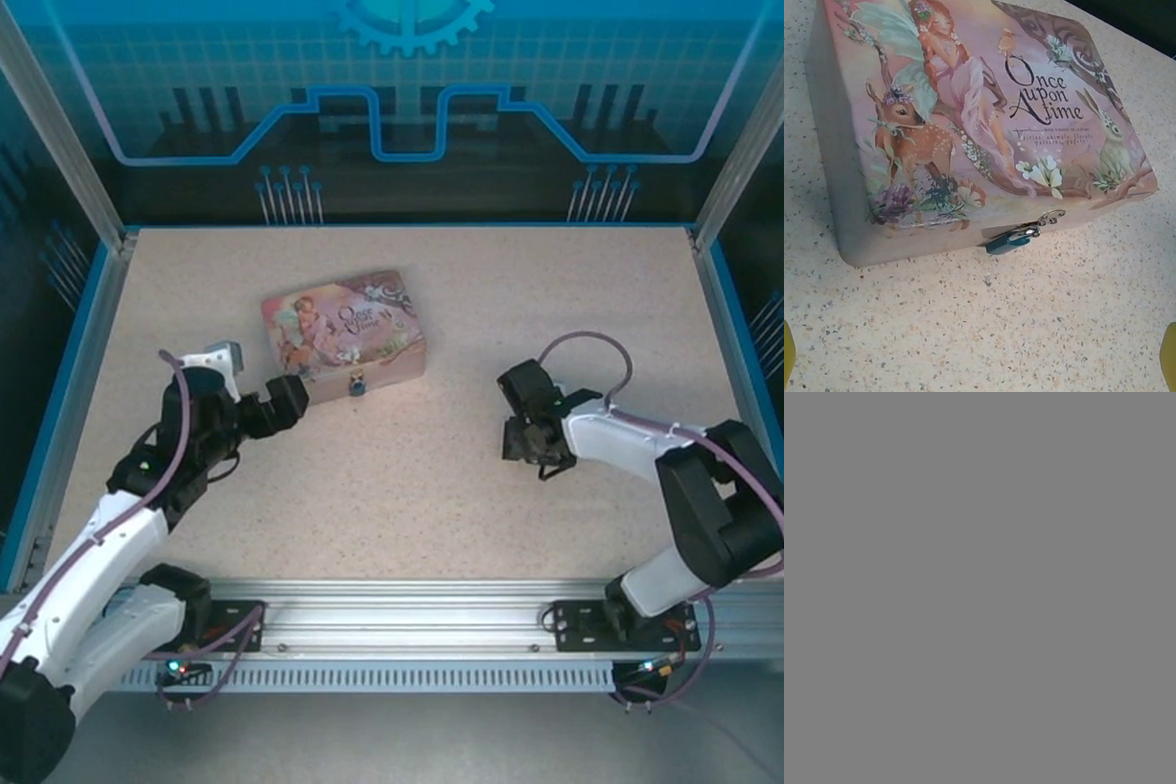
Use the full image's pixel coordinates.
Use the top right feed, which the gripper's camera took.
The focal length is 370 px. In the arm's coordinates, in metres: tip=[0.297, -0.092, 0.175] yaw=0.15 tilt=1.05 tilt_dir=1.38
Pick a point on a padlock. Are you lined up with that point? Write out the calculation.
Padlock: pixel (1006, 240)
Going straight down, the gripper lands at: (840, 371)
Error right in the picture ≈ 0.095 m
Error up in the picture ≈ 0.089 m
Picture right, in the arm's axes = (cos(yaw), sin(yaw)) = (cos(0.15), sin(0.15)) = (0.989, 0.149)
Picture up, in the arm's axes = (-sin(yaw), cos(yaw)) = (-0.149, 0.989)
Move = error right * picture right + error up * picture up = 0.095 * (0.989, 0.149) + 0.089 * (-0.149, 0.989) = (0.081, 0.102) m
Goal = tip + move = (0.297, -0.092) + (0.081, 0.102) = (0.378, 0.010) m
Length of the move = sqrt(0.081^2 + 0.102^2) = 0.130 m
Lined up (within 0.02 m)? 0.130 >= 0.02, so no
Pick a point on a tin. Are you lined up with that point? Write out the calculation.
Tin: pixel (953, 117)
Going straight down, the gripper lands at: (840, 371)
Error right in the picture ≈ 0.026 m
Error up in the picture ≈ 0.138 m
Picture right, in the arm's axes = (cos(yaw), sin(yaw)) = (cos(0.15), sin(0.15)) = (0.989, 0.149)
Picture up, in the arm's axes = (-sin(yaw), cos(yaw)) = (-0.149, 0.989)
Move = error right * picture right + error up * picture up = 0.026 * (0.989, 0.149) + 0.138 * (-0.149, 0.989) = (0.005, 0.140) m
Goal = tip + move = (0.297, -0.092) + (0.005, 0.140) = (0.302, 0.048) m
Length of the move = sqrt(0.005^2 + 0.140^2) = 0.140 m
Lined up (within 0.02 m)? 0.140 >= 0.02, so no
